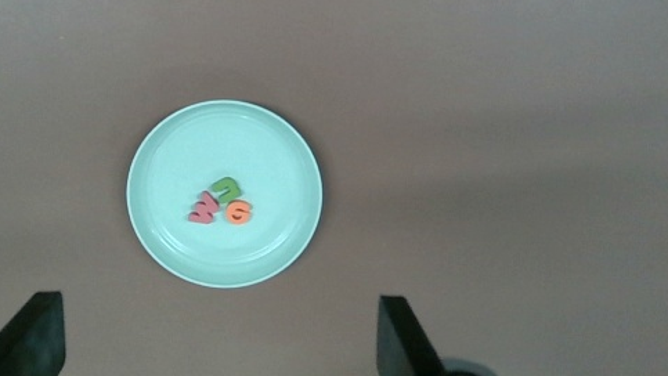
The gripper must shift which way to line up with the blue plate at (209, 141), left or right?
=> Left.
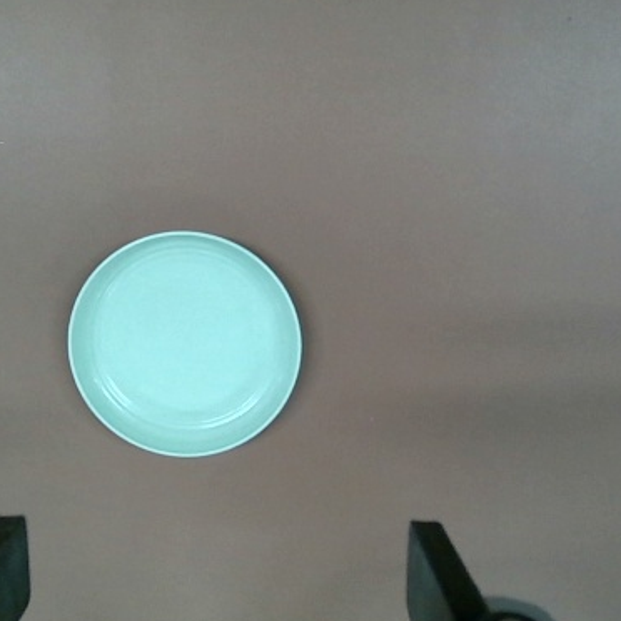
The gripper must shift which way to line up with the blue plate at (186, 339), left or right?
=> Left.
